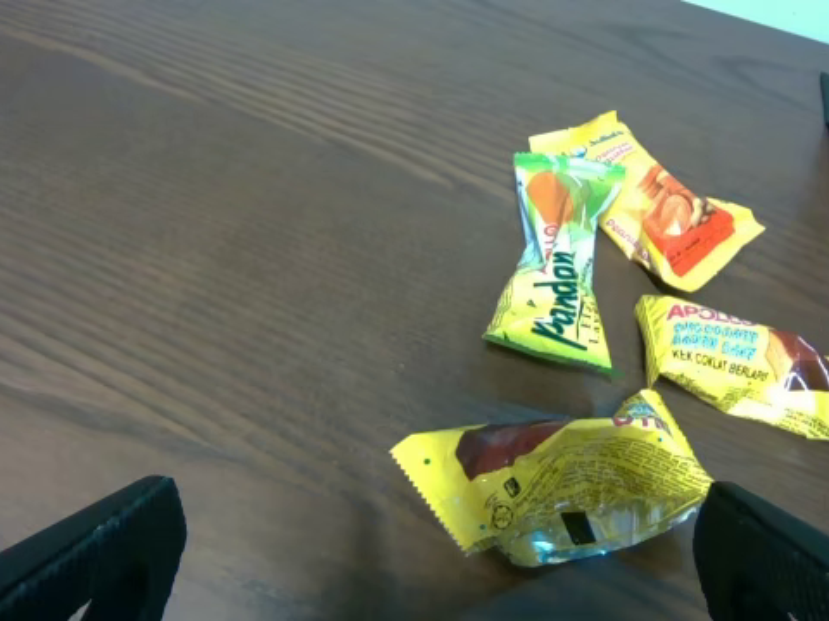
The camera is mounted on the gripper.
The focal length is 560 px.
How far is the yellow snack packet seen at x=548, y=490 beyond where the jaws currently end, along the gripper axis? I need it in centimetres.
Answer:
6.6cm
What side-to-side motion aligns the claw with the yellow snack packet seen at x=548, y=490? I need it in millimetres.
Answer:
Right: 37mm
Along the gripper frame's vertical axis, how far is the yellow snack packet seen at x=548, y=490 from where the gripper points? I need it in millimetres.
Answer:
Down: 60mm
